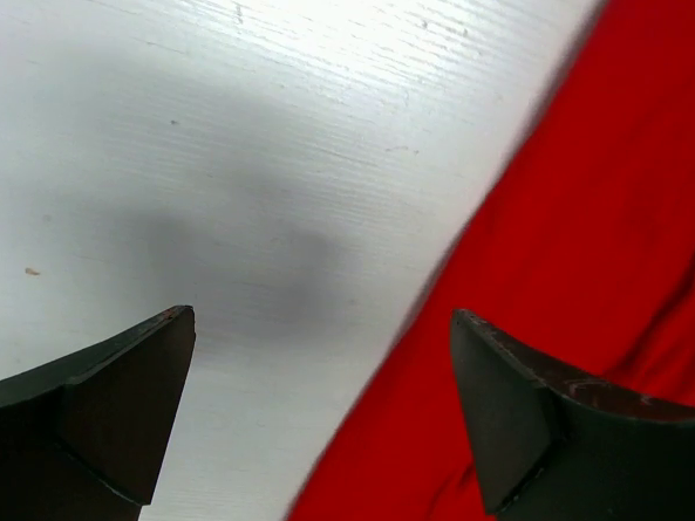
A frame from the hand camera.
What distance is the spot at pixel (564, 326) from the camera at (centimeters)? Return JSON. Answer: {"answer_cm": 27.6}
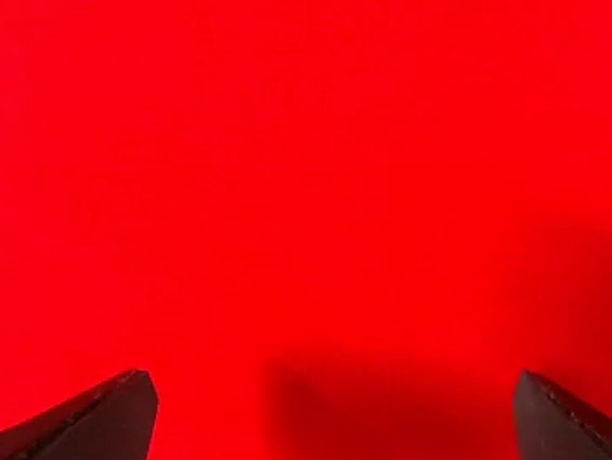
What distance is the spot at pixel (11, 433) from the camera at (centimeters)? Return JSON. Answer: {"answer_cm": 10.4}
